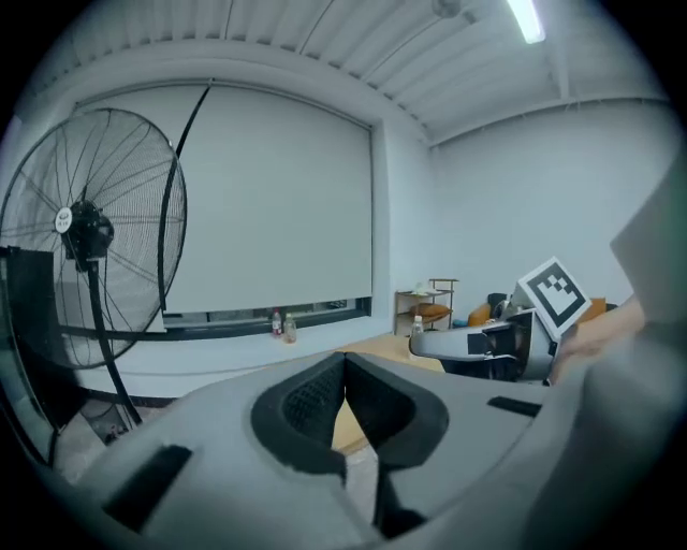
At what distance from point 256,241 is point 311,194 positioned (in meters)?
0.59

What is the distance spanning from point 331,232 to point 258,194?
656 mm

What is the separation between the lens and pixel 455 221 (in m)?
1.83

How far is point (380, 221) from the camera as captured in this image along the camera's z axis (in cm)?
155.7

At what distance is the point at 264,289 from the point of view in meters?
1.11

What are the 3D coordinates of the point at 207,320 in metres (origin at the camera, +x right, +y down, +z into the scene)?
(-1.098, 0.366, 1.045)

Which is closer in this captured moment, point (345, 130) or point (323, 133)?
point (323, 133)

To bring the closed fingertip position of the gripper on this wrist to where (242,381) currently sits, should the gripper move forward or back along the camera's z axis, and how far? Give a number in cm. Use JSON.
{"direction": "back", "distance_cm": 4.1}

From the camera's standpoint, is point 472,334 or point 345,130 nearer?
point 472,334

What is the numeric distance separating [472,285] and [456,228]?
2.484ft

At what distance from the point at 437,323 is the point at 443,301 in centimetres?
31.9

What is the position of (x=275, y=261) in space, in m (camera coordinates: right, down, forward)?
(-0.515, -0.099, 1.140)

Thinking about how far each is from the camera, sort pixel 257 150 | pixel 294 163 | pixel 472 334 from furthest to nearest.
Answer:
pixel 294 163 → pixel 257 150 → pixel 472 334

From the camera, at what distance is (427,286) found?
6.125 ft

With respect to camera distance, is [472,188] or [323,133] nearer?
[323,133]

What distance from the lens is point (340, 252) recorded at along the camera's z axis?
1.44 m

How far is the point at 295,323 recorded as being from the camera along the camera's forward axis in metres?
1.35

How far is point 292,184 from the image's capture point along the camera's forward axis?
116.5 centimetres

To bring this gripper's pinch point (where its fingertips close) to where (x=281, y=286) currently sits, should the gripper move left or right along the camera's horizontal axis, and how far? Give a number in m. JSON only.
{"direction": "left", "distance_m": 0.486}

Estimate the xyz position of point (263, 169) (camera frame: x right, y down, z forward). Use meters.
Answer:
(-0.620, -0.805, 1.031)

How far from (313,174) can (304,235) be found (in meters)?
0.56

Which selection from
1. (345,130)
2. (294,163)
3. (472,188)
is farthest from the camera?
(472,188)

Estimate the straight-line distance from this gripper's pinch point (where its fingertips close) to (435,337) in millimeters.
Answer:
87

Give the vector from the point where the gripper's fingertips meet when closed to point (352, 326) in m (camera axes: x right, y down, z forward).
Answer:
(0.061, 0.422, 1.357)

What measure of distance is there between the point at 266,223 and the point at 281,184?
1.129 feet

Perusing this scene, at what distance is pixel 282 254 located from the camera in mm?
1167

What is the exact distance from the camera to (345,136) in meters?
1.39
